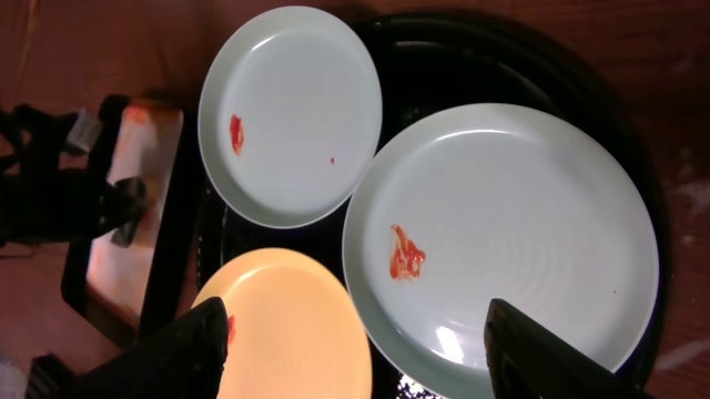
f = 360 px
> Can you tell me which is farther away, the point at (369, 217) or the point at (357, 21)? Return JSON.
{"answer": "point at (357, 21)"}
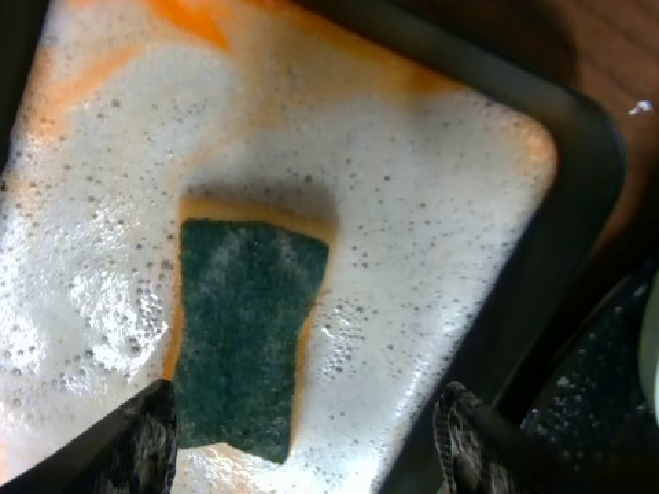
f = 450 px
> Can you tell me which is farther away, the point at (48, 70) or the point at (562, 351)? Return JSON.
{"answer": "point at (562, 351)"}
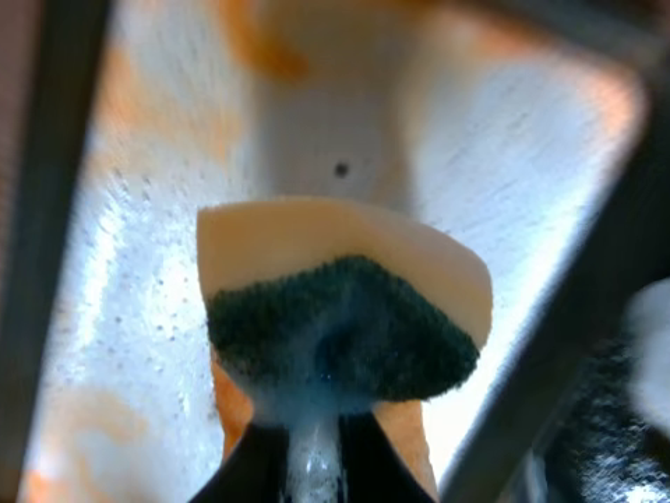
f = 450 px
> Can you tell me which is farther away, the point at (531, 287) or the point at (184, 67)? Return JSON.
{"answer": "point at (531, 287)"}
